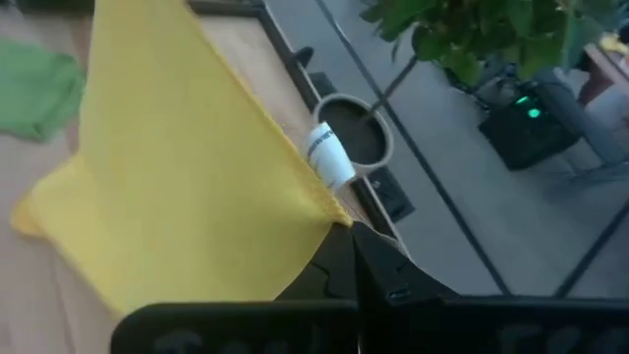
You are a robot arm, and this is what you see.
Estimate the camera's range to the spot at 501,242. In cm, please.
roughly 179.5 centimeters
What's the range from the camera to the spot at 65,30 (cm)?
roughly 50.0 centimeters
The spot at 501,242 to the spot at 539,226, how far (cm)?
roughly 43.0 centimeters
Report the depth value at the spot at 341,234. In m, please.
roughly 0.093 meters
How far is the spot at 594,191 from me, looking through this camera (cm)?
roughly 250.6 centimeters
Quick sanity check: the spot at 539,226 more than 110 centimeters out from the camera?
yep
